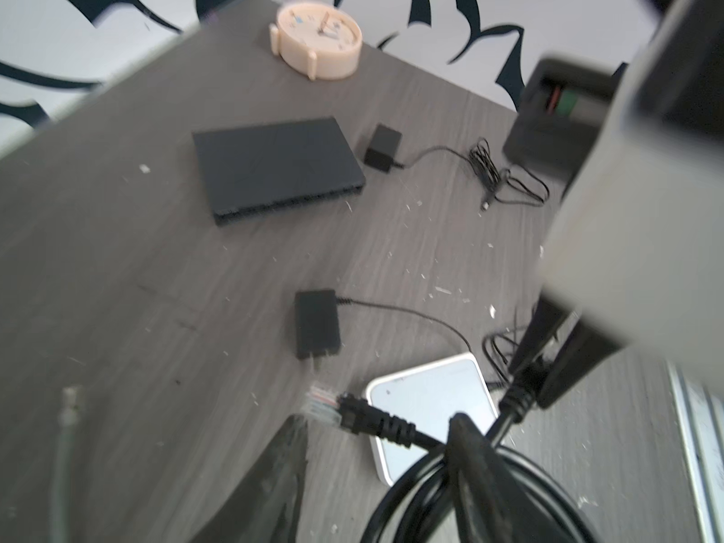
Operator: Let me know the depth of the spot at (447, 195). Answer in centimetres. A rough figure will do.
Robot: Close to 39 centimetres.
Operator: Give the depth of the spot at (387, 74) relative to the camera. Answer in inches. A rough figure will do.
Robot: 19 inches or so.
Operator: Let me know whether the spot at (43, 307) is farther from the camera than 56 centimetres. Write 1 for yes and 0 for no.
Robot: 0
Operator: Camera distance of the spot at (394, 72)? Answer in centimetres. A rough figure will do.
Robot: Its depth is about 49 centimetres.
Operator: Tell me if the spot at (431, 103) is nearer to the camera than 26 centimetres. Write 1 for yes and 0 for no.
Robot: 0
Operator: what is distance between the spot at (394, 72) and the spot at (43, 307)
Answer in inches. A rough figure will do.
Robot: About 20 inches apart.
